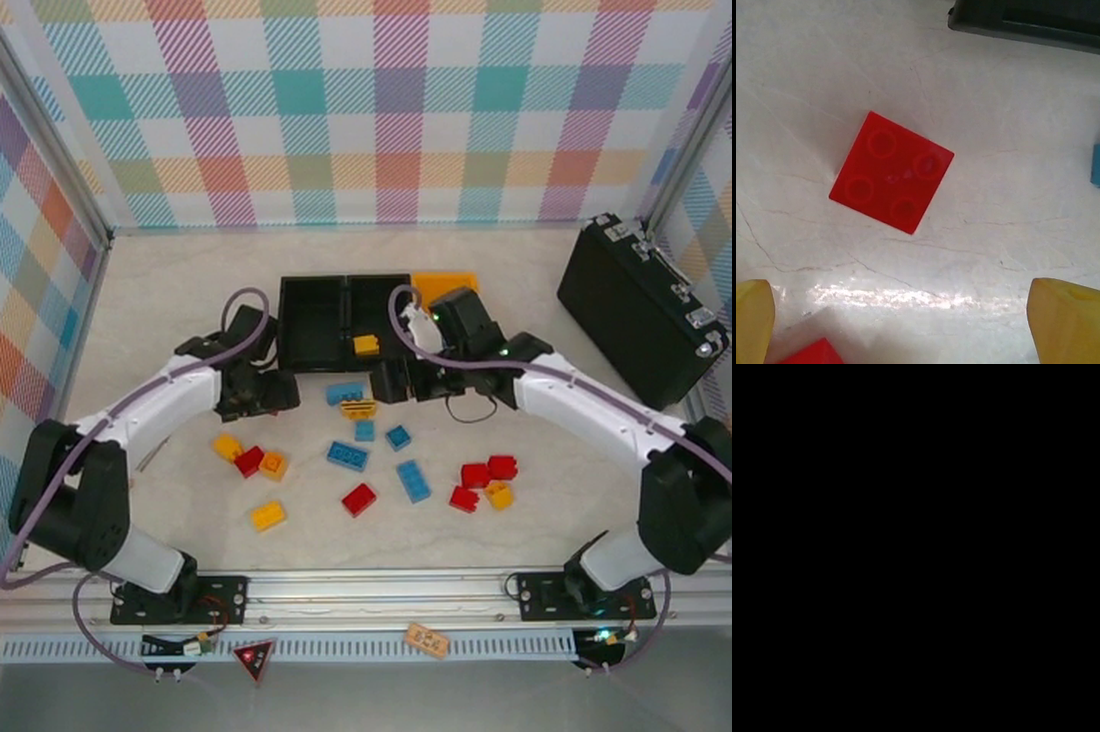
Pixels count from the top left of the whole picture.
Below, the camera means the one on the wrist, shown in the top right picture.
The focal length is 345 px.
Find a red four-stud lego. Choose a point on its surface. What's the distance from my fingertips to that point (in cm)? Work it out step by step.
Where the fingertips would meet: at (900, 298), depth ~ 9.3 cm
Red four-stud lego: at (892, 173), depth ~ 10.9 cm
Ahead = object depth - fingertip depth = 10.9 - 9.3 = 1.6 cm
Right of the fingertips ~ -0.2 cm
Down from the fingertips ~ -3.3 cm
Total distance = sqrt(ahead**2 + right**2 + down**2) = sqrt(1.6**2 + (-0.2)**2 + (-3.3)**2) = 3.7 cm
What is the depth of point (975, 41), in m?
0.145
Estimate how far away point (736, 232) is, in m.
0.147
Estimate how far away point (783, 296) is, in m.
0.155
